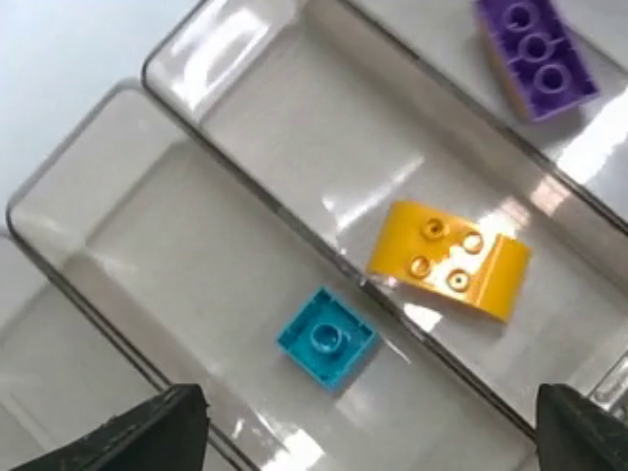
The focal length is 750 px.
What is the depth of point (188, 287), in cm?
34.5
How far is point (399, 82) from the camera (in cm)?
33.7
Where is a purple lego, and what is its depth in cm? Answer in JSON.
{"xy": [543, 71], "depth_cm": 31.7}
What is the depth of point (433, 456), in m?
0.325
